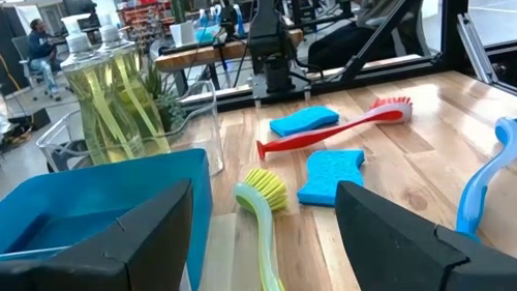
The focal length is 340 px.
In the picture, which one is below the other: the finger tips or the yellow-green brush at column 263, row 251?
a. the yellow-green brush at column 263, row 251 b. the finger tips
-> a
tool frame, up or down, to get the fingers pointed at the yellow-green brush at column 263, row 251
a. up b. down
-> b
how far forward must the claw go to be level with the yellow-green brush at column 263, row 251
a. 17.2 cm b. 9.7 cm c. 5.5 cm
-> a
